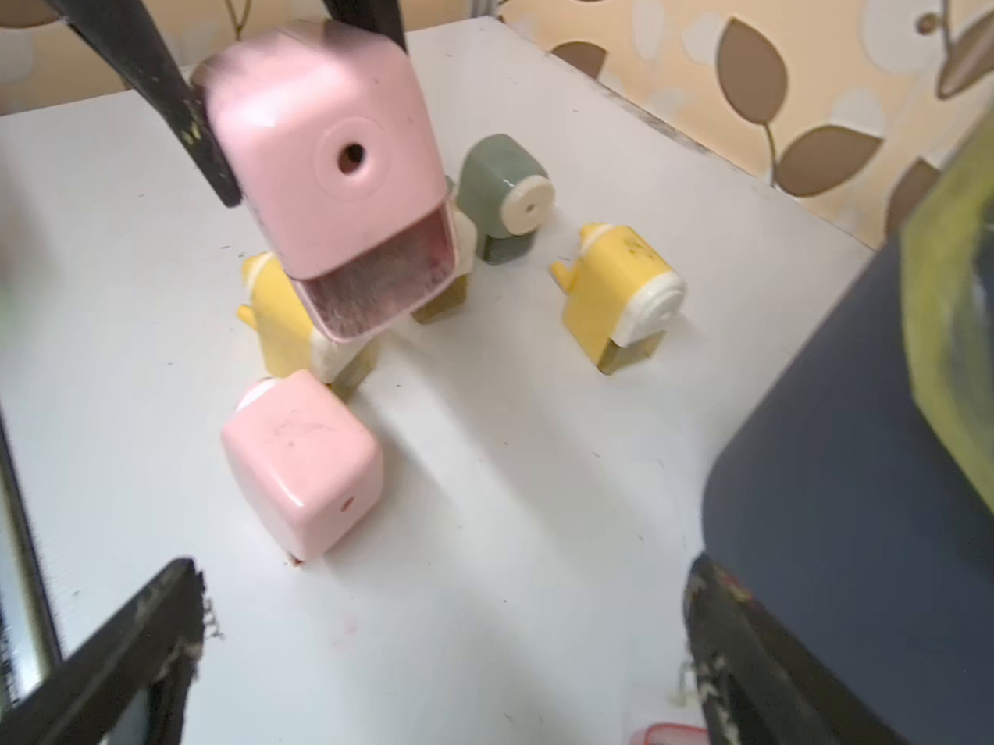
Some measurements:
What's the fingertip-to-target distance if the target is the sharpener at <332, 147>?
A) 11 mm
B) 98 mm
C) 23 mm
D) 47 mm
B) 98 mm
